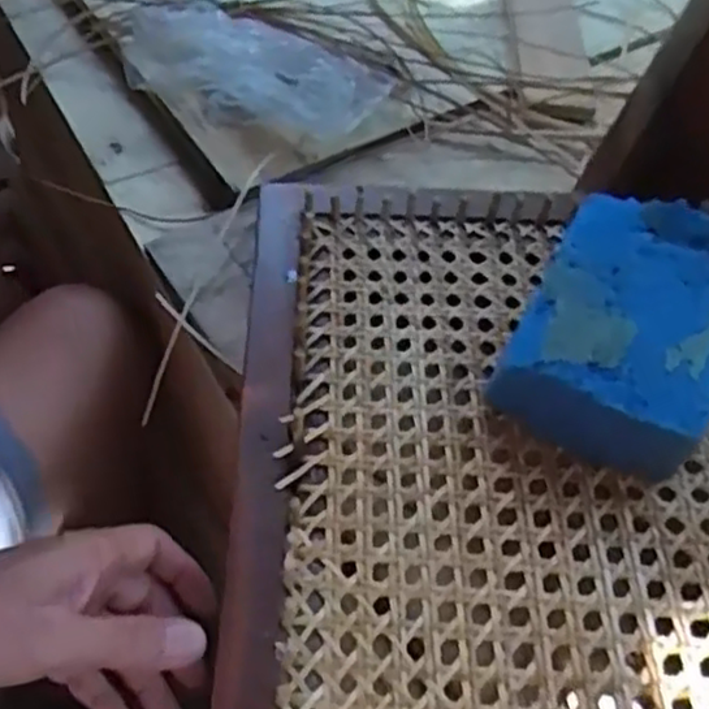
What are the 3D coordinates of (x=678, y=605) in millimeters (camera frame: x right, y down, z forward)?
(137, 107, 389)

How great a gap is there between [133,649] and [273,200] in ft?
0.906

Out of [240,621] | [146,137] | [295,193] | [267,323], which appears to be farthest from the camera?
[146,137]

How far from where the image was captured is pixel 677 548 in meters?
0.403

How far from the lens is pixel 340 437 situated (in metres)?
0.420

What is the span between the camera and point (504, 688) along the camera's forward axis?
0.362 m

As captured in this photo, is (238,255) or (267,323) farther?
(238,255)

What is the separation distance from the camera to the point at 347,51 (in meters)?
0.590

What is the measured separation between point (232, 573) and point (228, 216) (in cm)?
24.3

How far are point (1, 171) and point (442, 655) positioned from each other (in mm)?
1050

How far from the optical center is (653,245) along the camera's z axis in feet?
1.447

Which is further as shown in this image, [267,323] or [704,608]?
[267,323]

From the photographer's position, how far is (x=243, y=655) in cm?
36.3

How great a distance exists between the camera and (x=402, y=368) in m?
0.446

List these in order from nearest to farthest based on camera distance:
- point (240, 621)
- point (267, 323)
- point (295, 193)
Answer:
point (240, 621) < point (267, 323) < point (295, 193)

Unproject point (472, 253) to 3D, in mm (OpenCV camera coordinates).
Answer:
(67, -59, 494)

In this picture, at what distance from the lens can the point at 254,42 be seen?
1.795ft

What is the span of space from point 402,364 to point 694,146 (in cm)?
21.0

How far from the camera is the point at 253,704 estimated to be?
1.153 feet

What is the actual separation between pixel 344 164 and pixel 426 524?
10.97 inches

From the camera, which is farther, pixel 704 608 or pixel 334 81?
pixel 334 81

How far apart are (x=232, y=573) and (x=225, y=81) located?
1.105ft

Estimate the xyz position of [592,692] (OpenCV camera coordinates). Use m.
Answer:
(0.094, 0.136, 0.364)
